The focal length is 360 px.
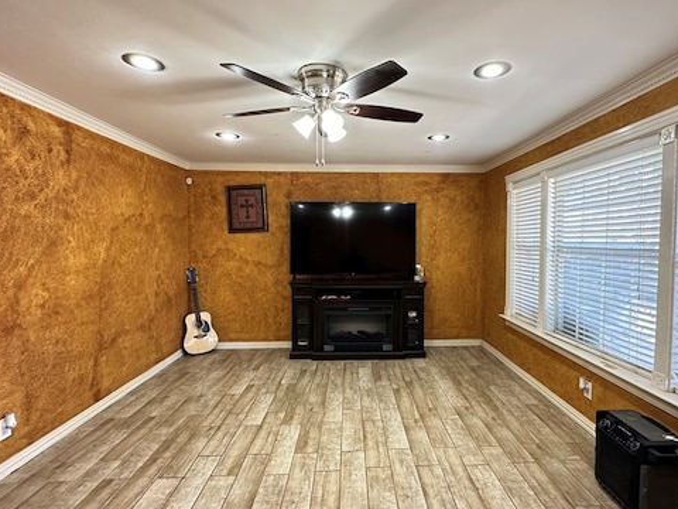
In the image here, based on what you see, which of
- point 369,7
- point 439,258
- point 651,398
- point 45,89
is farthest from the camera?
point 439,258

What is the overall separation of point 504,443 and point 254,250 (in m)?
3.60

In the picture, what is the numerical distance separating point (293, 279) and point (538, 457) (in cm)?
332

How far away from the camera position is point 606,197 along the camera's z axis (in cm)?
243

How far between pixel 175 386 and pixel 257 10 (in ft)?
11.2

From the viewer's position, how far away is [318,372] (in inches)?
158

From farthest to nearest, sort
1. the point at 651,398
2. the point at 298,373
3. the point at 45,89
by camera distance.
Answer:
the point at 298,373 → the point at 45,89 → the point at 651,398

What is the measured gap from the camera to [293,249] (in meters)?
4.59

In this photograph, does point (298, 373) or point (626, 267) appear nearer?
point (626, 267)

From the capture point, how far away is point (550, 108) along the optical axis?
255 centimetres

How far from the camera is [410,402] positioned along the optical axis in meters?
3.17

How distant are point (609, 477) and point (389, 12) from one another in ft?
8.69

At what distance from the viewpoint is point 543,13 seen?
58.2 inches

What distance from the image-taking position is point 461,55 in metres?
1.86

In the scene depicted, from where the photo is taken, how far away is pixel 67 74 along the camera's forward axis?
7.50 ft

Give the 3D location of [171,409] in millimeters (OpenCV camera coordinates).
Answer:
(-1414, 1325, 3220)

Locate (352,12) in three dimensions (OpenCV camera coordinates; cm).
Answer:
(6, -103, 154)

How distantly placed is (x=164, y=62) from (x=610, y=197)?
295cm

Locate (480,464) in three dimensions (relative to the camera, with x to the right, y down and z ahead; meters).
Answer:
(0.92, 1.35, 2.24)

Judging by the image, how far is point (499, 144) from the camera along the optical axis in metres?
3.62

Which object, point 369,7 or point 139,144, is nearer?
point 369,7

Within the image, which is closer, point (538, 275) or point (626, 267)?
point (626, 267)

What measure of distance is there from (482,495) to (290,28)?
2.63 m
